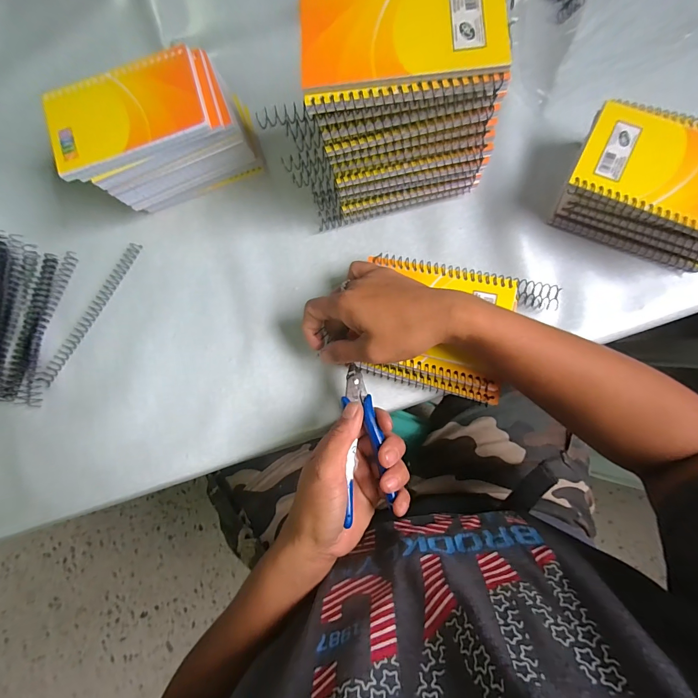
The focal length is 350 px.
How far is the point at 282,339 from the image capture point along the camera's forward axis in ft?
1.12

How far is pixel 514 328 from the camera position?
9.75 inches

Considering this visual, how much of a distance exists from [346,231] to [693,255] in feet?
0.98

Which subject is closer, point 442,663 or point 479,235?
point 442,663

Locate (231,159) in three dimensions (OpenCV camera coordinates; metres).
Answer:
(-0.110, -0.178, 0.328)

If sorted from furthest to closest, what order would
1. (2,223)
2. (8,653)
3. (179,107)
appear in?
(8,653) → (2,223) → (179,107)

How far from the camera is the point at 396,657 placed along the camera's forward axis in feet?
0.66

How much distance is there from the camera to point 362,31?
22.6cm

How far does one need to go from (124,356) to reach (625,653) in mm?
422

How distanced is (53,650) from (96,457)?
134.8cm

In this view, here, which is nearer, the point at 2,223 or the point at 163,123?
the point at 163,123

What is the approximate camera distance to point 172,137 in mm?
284

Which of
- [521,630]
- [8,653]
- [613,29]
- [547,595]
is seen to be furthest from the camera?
[8,653]

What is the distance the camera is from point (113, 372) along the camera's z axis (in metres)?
0.35

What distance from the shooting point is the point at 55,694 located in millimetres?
1099

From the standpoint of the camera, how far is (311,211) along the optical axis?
0.35m

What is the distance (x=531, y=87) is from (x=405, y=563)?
435mm

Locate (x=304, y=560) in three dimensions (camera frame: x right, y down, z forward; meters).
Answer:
(-0.032, 0.153, 0.256)

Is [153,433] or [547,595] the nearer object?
[547,595]

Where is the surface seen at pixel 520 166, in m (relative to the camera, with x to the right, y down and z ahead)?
(0.163, -0.173, 0.333)

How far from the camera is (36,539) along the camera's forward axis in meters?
1.18

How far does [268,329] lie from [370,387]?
0.11 meters

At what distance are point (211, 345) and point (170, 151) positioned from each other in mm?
172
